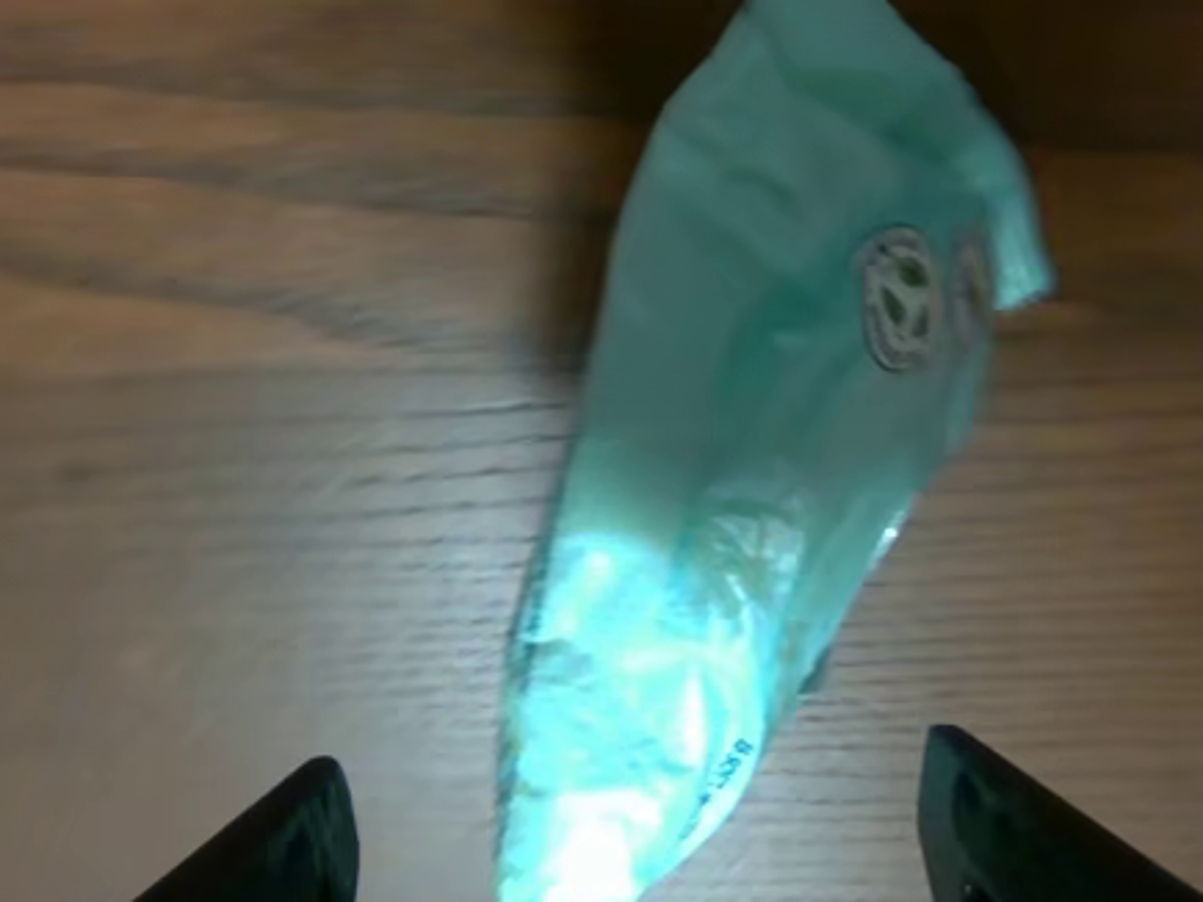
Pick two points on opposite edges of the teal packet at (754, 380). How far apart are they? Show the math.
Real span ≈ 10.9 cm
Opposite edges: (498, 844), (936, 53)
Span in pixels = √((936 - 498)² + (844 - 53)²) = 904 px
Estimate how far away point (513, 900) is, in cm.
11.7
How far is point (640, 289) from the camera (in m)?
0.093
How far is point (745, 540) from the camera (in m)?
0.096
